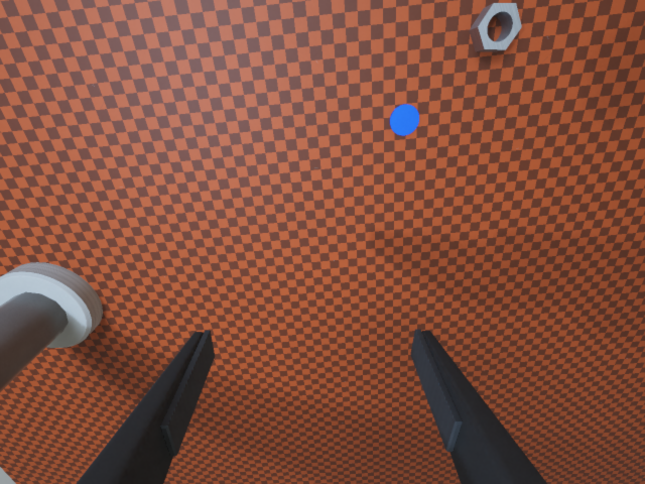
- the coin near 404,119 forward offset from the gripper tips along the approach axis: 161 millimeters
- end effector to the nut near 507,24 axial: 155 millimeters
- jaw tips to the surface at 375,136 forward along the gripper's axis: 163 millimeters
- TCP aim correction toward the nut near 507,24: 133 millimeters right / 133 millimeters up
